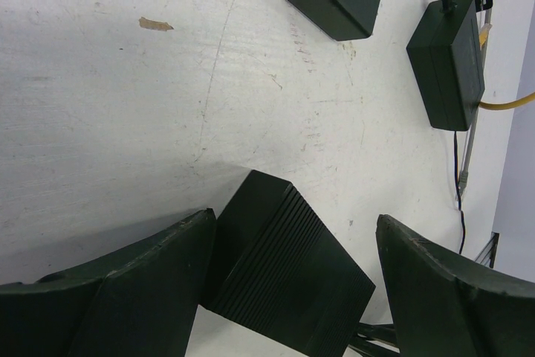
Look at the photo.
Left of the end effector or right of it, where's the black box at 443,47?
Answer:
right
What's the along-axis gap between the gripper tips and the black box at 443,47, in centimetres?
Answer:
15.4
